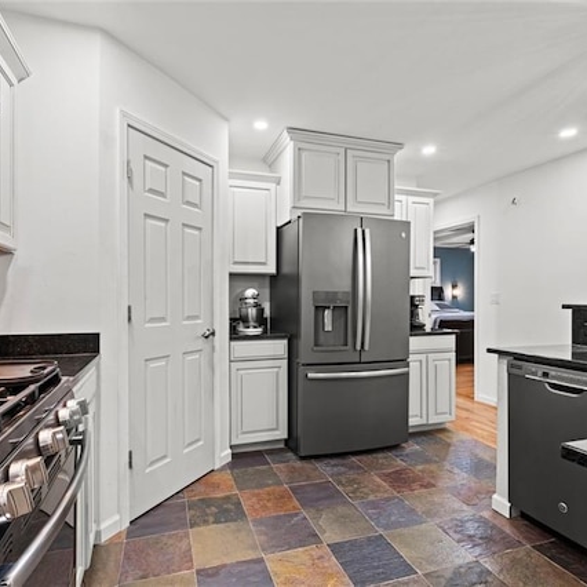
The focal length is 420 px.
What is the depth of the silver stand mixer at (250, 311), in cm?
332.6
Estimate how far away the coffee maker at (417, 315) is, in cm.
400.8
